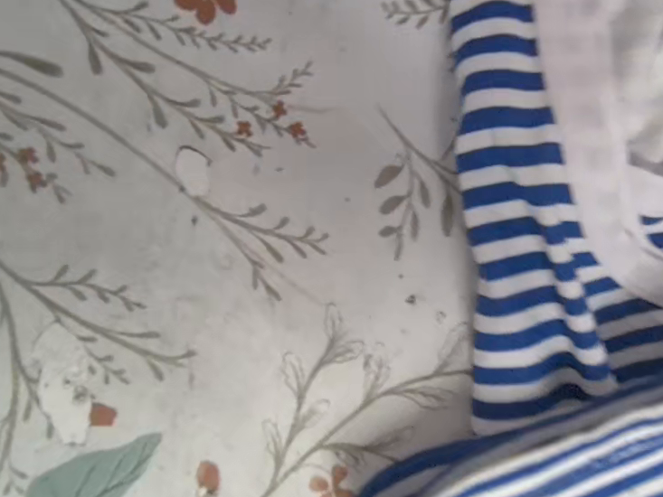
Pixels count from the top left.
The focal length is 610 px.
distance from camera to the point at x=408, y=354? Reply in plain English.
Answer: The depth of the point at x=408, y=354 is 16.9 cm.
Camera-to-point at x=222, y=188 range? Reply in plain English.
Answer: The depth at the point at x=222, y=188 is 16.7 cm.
Is the point at x=136, y=487 in excess of 30 cm from the lens?
Answer: No.
Checking: how far is the point at x=366, y=96 from my camera right now? Reply in plain English.
Answer: Measured from the camera, the point at x=366, y=96 is 16.9 cm away.
